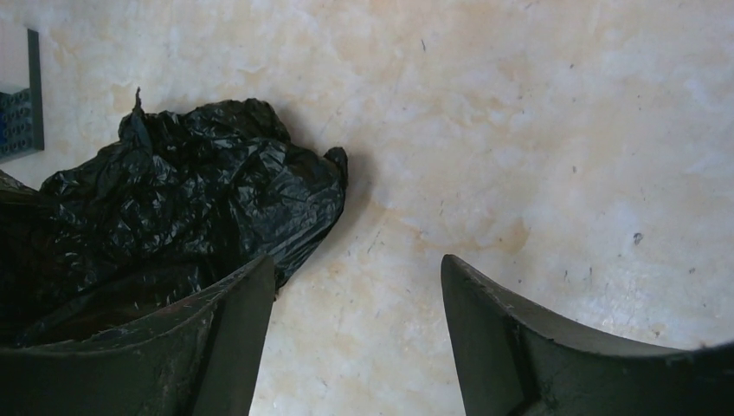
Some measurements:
| farthest of point (264, 206) and point (138, 62) | point (138, 62) |
| point (455, 240) range from camera | 0.217 m |
| how much farther point (253, 163) is than point (676, 181) | 0.053 m |
| point (187, 270) range from camera | 0.238 m |
| depth to point (549, 397) | 0.064 m |
| range point (138, 62) to point (676, 181) | 0.400 m |
